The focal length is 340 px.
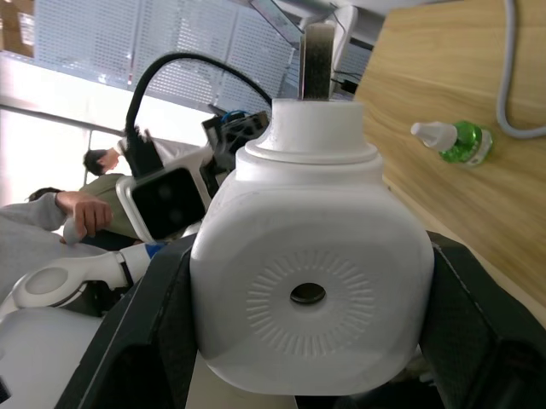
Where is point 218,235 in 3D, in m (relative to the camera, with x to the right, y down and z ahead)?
(-0.011, 0.006, 0.071)

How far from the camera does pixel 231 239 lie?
7.1cm

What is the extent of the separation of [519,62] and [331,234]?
0.393m

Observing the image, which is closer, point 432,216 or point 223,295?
point 223,295

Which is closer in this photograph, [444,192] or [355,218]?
[355,218]

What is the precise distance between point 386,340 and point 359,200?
3.7 cm

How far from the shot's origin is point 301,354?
0.083m

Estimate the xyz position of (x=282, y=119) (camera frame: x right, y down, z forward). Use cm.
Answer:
(0.3, -1.9, 7.3)

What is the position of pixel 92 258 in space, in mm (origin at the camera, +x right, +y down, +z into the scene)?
(-199, 58, 373)

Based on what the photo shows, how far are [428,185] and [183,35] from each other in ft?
4.567

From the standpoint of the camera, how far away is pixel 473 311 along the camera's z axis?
0.061 metres

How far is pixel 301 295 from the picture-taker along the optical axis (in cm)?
8.1

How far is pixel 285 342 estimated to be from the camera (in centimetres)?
8.2

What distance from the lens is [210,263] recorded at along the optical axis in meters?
0.073

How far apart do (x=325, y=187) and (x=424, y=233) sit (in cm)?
2.6

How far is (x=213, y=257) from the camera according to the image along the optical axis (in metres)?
0.072

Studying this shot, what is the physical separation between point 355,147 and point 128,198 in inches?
7.18

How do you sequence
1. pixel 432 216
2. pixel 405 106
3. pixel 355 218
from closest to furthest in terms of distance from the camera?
pixel 355 218 < pixel 432 216 < pixel 405 106

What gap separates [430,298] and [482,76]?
1.318ft

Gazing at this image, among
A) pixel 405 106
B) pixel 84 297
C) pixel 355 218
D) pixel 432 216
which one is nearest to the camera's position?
pixel 355 218

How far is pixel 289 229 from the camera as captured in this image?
70 mm

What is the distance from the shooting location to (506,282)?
308mm

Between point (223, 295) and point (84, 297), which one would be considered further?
point (84, 297)
